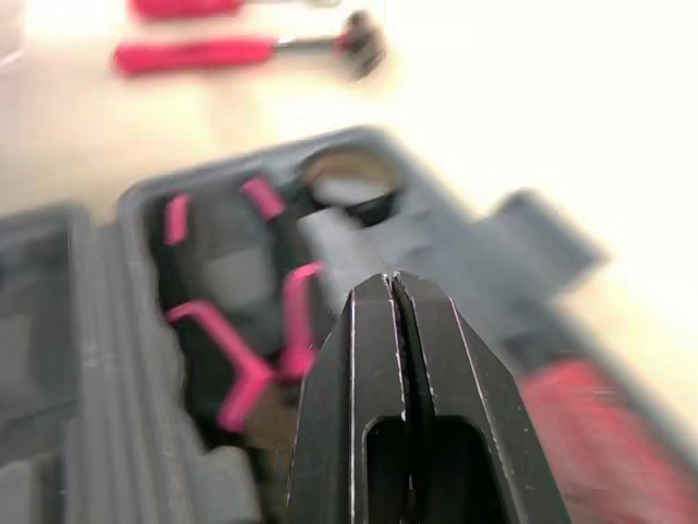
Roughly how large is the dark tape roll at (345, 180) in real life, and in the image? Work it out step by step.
True size ≈ 4.3 cm
Opposite edges: (300, 166), (396, 197)
Size in pixels = √((396 - 300)² + (197 - 166)²) = 101 px
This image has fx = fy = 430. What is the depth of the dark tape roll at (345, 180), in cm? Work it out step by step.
Distance from the camera = focal length · true size / size in pixels = 430 · 4.3 / 101 = 18.3 cm
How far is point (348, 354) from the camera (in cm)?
6.6
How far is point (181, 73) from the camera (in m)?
0.26
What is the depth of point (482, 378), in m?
0.06
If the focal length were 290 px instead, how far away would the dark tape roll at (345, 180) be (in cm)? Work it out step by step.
Distance from the camera = focal length · true size / size in pixels = 290 · 4.3 / 101 = 12.3 cm
